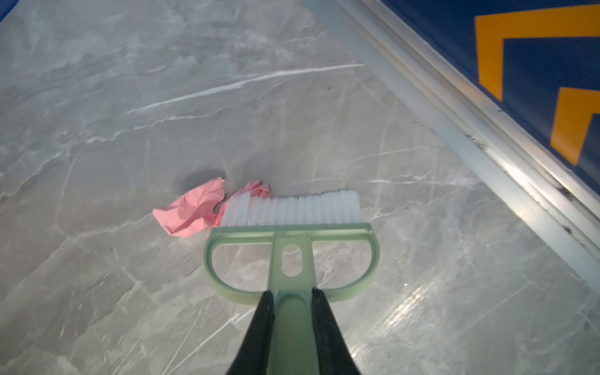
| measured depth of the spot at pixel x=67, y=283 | 202 mm. |
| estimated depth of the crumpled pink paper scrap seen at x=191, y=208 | 188 mm. |
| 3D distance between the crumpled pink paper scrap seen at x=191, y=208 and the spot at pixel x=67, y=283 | 144 mm. |
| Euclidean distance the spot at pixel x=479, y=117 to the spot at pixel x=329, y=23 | 171 mm. |
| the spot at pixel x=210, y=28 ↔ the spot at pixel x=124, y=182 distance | 163 mm. |
